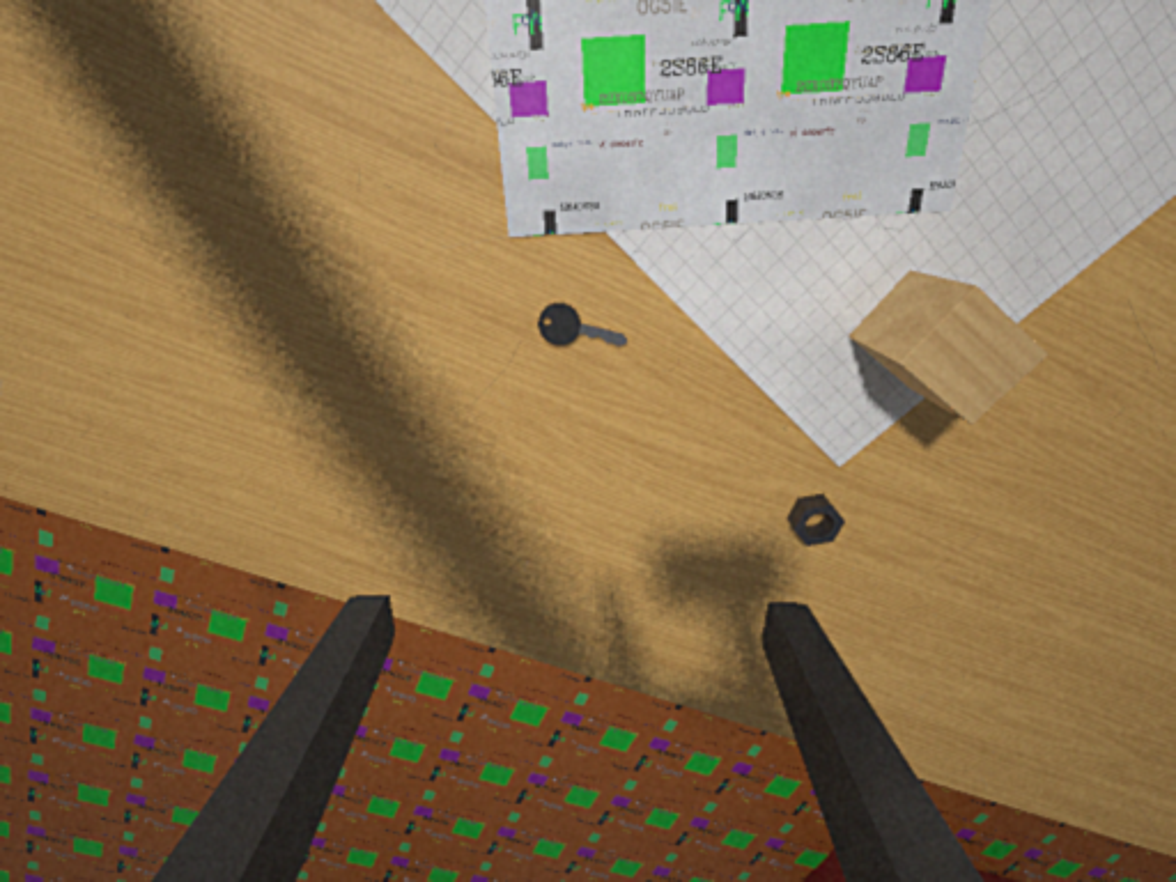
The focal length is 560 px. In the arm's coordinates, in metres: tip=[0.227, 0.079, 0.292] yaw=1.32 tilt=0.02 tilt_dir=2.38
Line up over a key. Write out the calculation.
Key: pixel (570, 327)
Where the gripper would land: (581, 335)
Error right in the picture ≈ -0.005 m
Error up in the picture ≈ 0.005 m
Picture right, in the arm's axes = (cos(yaw), sin(yaw)) = (cos(1.32), sin(1.32)) = (0.248, 0.969)
Picture up, in the arm's axes = (-sin(yaw), cos(yaw)) = (-0.969, 0.248)
Move = error right × picture right + error up × picture up = -0.005 × (0.248, 0.969) + 0.005 × (-0.969, 0.248) = (-0.006, -0.004) m
New position = tip + move = (0.227, 0.079) + (-0.006, -0.004) = (0.221, 0.075) m
Distance to move = √((-0.006)² + (-0.004)²) = 0.007 m
Lined up already (within 0.02 m)? 0.007 < 0.02, so yes
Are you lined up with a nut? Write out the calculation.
Nut: pixel (818, 529)
Where the gripper would land: (581, 335)
Error right in the picture ≈ 0.143 m
Error up in the picture ≈ -0.110 m
Picture right, in the arm's axes = (cos(yaw), sin(yaw)) = (cos(1.32), sin(1.32)) = (0.248, 0.969)
Picture up, in the arm's axes = (-sin(yaw), cos(yaw)) = (-0.969, 0.248)
Move = error right × picture right + error up × picture up = 0.143 × (0.248, 0.969) + (-0.110) × (-0.969, 0.248) = (0.142, 0.111) m
New position = tip + move = (0.227, 0.079) + (0.142, 0.111) = (0.369, 0.190) m
Distance to move = √(0.142² + 0.111²) = 0.180 m
Lined up (within 0.02 m)? 0.180 ≥ 0.02, so no
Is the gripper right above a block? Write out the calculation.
Block: pixel (947, 343)
Where the gripper would land: (581, 335)
Error right in the picture ≈ 0.155 m
Error up in the picture ≈ 0.013 m
Picture right, in the arm's axes = (cos(yaw), sin(yaw)) = (cos(1.32), sin(1.32)) = (0.248, 0.969)
Picture up, in the arm's axes = (-sin(yaw), cos(yaw)) = (-0.969, 0.248)
Move = error right × picture right + error up × picture up = 0.155 × (0.248, 0.969) + 0.013 × (-0.969, 0.248) = (0.026, 0.153) m
New position = tip + move = (0.227, 0.079) + (0.026, 0.153) = (0.253, 0.232) m
Distance to move = √(0.026² + 0.153²) = 0.155 m
Lined up (within 0.02 m)? 0.155 ≥ 0.02, so no
